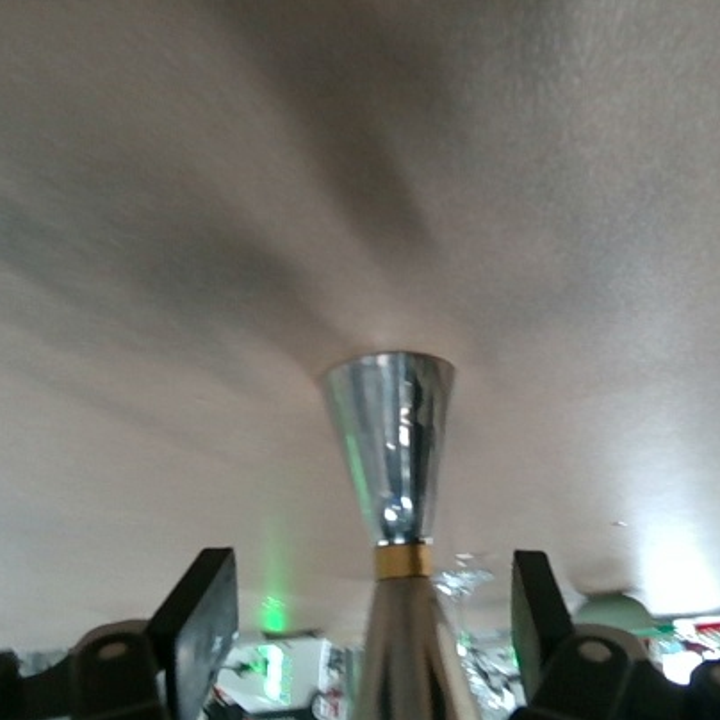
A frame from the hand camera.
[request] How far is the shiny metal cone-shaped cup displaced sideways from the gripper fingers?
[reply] right 1.0 cm
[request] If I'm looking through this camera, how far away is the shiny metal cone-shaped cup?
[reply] 15.8 cm
